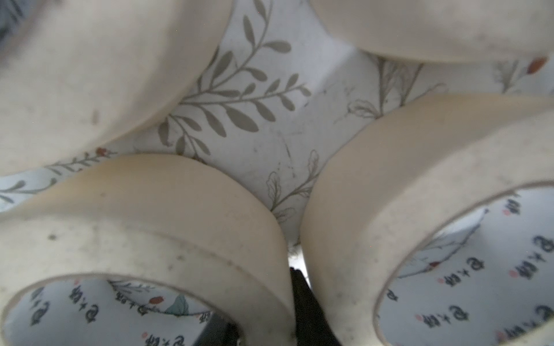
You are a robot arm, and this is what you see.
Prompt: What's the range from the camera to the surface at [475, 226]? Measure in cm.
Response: Depth: 10.3 cm.

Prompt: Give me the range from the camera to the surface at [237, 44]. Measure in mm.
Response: 66 mm, roughly.

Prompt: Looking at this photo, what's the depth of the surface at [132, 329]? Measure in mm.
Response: The surface at [132, 329] sits about 98 mm away.

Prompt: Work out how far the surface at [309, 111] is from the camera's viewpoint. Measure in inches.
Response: Estimated at 3.0 in.

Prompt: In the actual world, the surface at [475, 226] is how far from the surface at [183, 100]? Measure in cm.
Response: Around 15.3 cm, point to point.

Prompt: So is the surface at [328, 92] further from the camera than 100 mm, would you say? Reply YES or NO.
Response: NO

